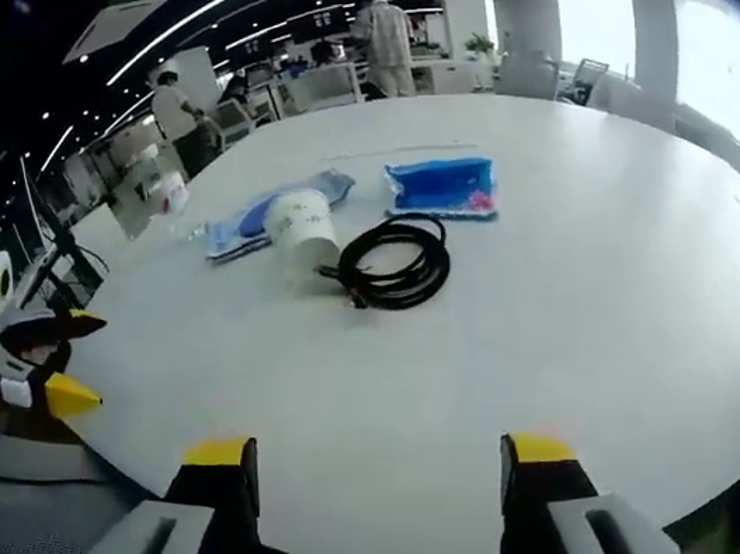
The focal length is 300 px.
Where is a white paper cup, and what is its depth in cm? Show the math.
Location: (298, 225)
Opposite edges: (275, 247), (331, 219)
Apparent size = √((331 - 275)² + (247 - 219)²) = 63 px
True size ≈ 5.6 cm
Distance = focal length · true size / apparent size = 300 · 5.6 / 63 = 26.7 cm
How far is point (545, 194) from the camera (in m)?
0.316
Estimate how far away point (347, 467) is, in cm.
16.5
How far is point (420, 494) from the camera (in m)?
0.147
